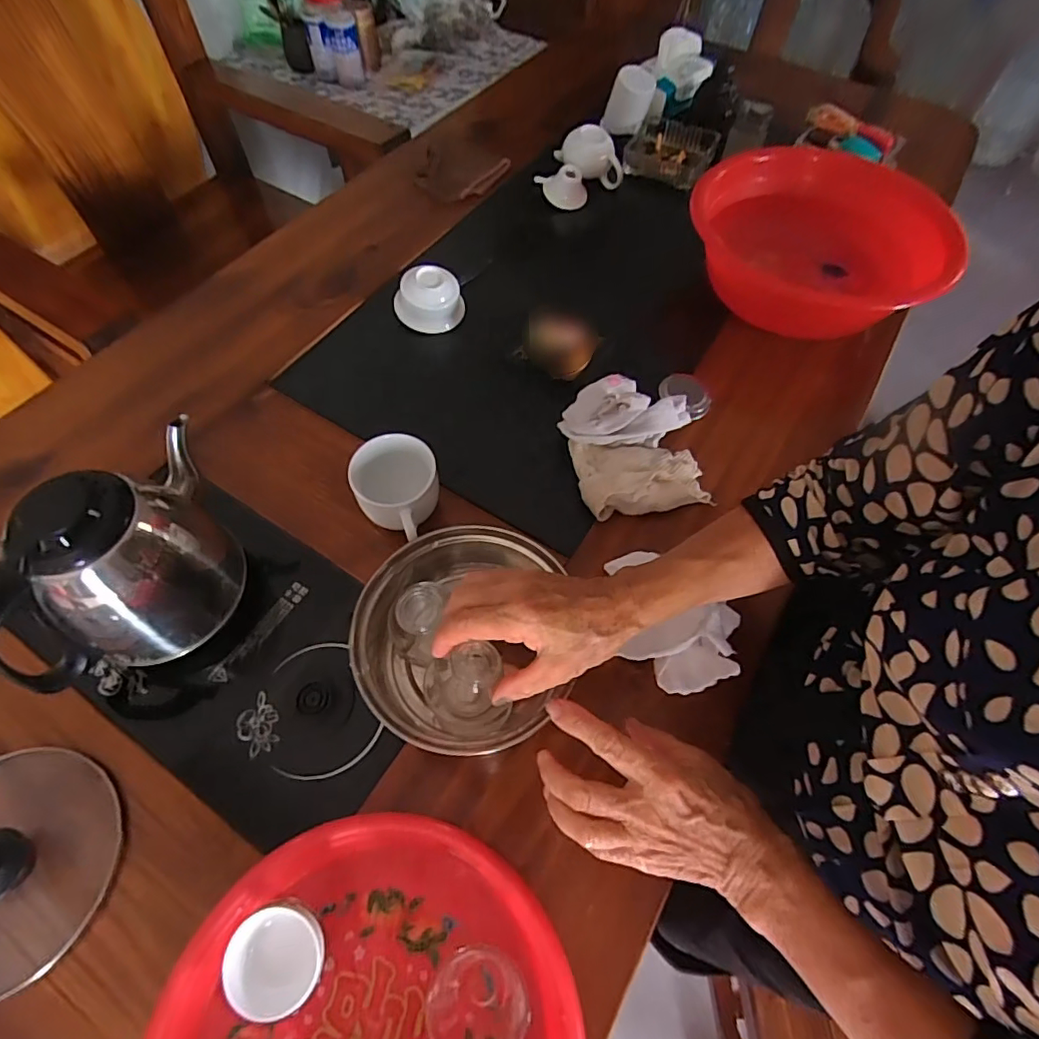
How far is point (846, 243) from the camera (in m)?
0.620
